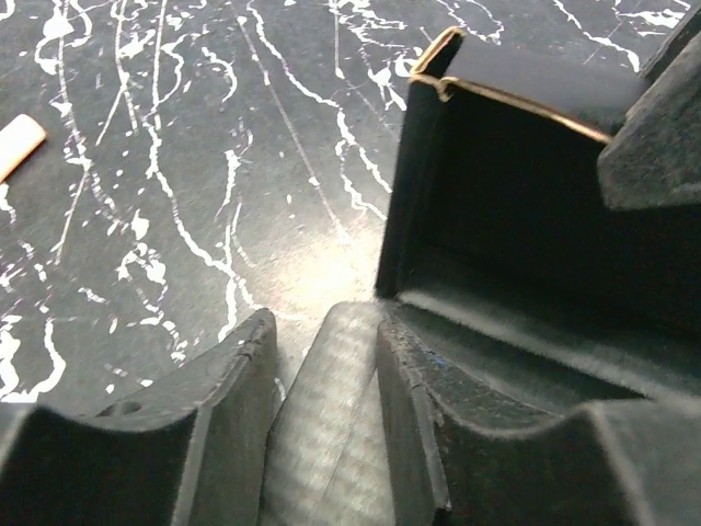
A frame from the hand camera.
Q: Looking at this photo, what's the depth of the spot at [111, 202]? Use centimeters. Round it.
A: About 18 centimeters
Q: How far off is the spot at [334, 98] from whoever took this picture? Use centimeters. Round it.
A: About 21 centimeters
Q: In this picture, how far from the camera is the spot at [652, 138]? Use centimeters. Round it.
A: About 9 centimeters
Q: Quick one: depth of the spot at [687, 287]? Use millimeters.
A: About 134 millimeters
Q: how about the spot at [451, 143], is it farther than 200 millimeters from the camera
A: No
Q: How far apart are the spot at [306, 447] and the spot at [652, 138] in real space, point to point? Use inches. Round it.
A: About 4 inches
